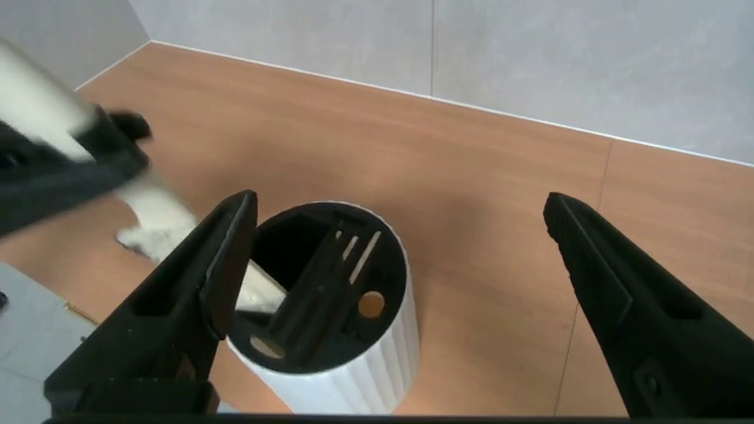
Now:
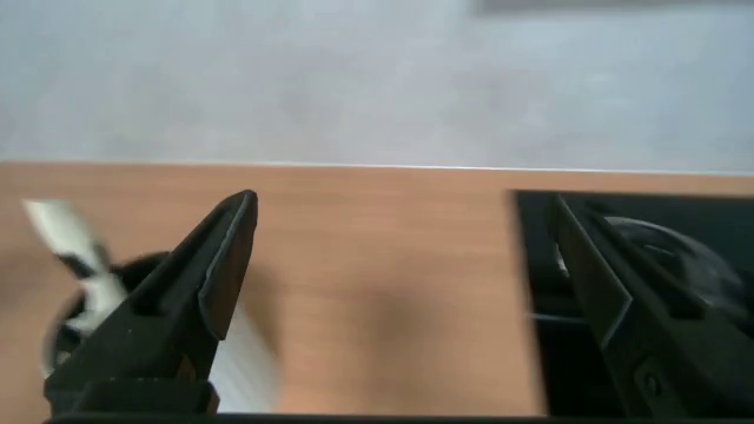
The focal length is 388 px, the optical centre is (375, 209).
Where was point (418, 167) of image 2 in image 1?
[631, 139]
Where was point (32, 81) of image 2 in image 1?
out of view
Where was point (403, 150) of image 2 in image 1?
[619, 112]
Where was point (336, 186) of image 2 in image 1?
[516, 145]
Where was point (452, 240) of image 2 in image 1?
[680, 262]
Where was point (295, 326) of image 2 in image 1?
[460, 327]
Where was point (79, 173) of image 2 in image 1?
[228, 71]
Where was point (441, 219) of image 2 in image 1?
[662, 225]
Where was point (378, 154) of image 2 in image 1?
[580, 111]
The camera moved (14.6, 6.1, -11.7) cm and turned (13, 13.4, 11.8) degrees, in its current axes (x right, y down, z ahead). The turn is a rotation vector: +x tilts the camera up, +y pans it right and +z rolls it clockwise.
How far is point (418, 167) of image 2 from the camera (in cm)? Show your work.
Match in image 1: (631, 139)
Lens distortion: small
Without the rotation = (631, 139) rotated by (-13, -13.4, -11.8) degrees = (504, 195)
Disparity in x = 504 − 418 = 86 px
Pixels from centre = 504 − 375 = 129 px
Depth = (focal length × move right − pixels from centre × move ahead) ÷ disparity = (388 × 14.6 − 129 × (-11.7)) ÷ 86 = (5664.8 − (-1509.3)) ÷ 86 = 7174.1 ÷ 86 = 83.4 cm
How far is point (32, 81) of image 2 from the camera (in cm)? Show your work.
Match in image 1: out of view, so can't triangulate
Estimated depth ≈ 84.4 cm
